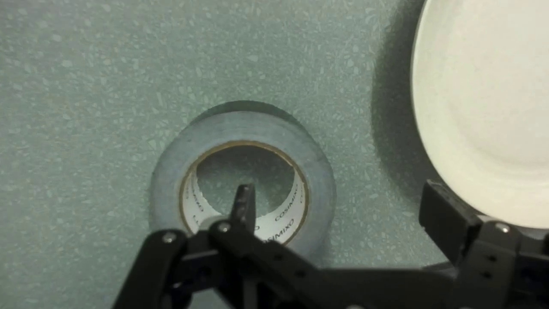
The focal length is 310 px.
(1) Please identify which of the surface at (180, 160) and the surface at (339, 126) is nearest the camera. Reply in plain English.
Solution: Pretty sure it's the surface at (180, 160).
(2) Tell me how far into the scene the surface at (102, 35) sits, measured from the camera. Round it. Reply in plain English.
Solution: The camera is 0.21 m from the surface at (102, 35).
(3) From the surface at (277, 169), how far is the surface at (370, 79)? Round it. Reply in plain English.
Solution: approx 0.10 m
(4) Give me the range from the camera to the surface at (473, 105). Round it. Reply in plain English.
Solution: It's roughly 0.24 m from the lens.
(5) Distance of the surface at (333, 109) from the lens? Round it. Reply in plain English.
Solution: Estimated at 0.24 m.
